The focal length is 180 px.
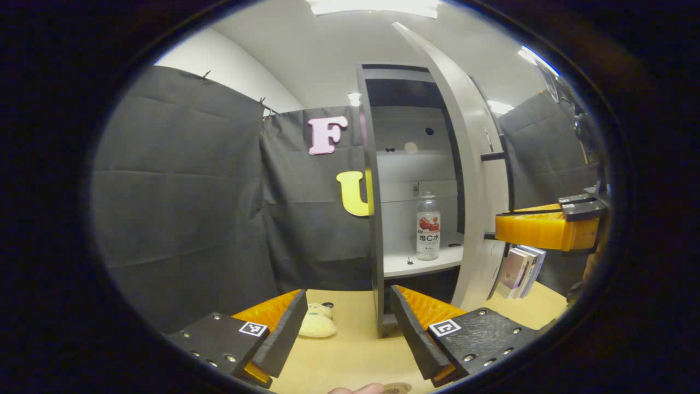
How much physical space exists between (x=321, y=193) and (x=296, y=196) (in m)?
0.15

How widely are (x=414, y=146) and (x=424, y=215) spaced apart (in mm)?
370

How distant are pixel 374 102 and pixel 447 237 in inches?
26.37

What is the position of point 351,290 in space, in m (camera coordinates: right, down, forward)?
(0.025, 0.660, 0.982)

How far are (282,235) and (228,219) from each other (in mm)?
363

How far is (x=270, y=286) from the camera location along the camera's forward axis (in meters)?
0.87

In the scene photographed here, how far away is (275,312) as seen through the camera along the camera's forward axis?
9.5cm

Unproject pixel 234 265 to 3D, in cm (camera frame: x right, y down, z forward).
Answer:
(-58.1, 38.2, 69.8)

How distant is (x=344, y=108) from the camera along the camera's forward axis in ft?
3.75

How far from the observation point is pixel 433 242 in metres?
0.42

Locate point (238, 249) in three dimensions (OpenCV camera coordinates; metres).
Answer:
(-0.570, 0.292, 0.751)

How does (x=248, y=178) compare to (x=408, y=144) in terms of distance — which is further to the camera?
(x=248, y=178)

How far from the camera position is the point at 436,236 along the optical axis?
0.42 metres

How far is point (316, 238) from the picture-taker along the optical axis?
39.32 inches

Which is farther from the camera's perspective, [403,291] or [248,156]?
[248,156]

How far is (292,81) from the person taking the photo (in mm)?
1962

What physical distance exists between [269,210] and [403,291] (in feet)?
3.38

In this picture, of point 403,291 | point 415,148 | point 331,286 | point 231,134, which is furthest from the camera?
point 331,286

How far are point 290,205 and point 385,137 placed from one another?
27.39 inches

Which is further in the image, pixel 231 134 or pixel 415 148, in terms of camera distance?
pixel 231 134

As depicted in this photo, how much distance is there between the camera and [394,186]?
645 millimetres

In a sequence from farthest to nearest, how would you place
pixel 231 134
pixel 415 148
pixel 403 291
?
pixel 231 134
pixel 415 148
pixel 403 291

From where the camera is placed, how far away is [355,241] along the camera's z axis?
994mm
